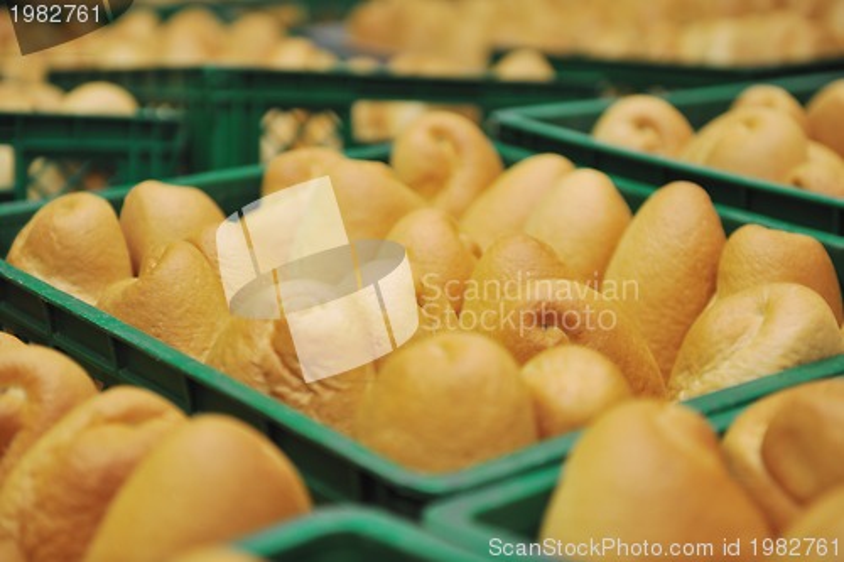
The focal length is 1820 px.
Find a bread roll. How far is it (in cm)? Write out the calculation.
Location: (650, 486)
Edge pixels: (562, 476), (757, 508)
Apparent size = √((757 - 562)² + (508 - 476)²) = 198 px
Real size ≈ 9.1 cm
Distance = focal length · real size / apparent size = 1820 · 9.1 / 198 = 83.6 cm
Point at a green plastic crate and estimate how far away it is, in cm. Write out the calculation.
Location: (335, 93)
Edge pixels: (56, 83), (593, 88)
Apparent size = √((593 - 56)² + (88 - 83)²) = 537 px
Real size ≈ 53.1 cm
Distance = focal length · real size / apparent size = 1820 · 53.1 / 537 = 180.0 cm
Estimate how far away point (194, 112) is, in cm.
182.0
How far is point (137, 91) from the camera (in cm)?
199.9
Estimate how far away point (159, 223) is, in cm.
126.0
